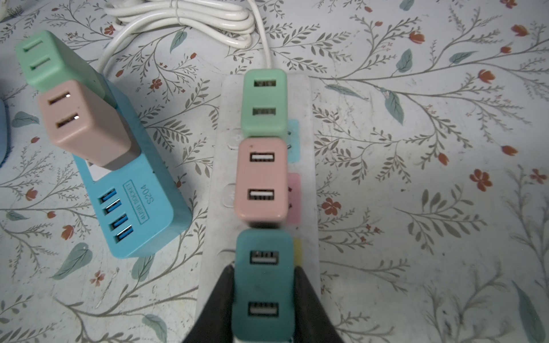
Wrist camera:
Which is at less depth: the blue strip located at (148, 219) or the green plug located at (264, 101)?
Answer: the green plug
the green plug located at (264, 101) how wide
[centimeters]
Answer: 2.5 centimeters
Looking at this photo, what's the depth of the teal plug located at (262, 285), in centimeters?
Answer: 7.9 centimeters
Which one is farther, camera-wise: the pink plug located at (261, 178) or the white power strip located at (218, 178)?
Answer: the white power strip
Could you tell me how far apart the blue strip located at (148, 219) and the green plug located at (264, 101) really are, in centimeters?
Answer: 11.2 centimeters
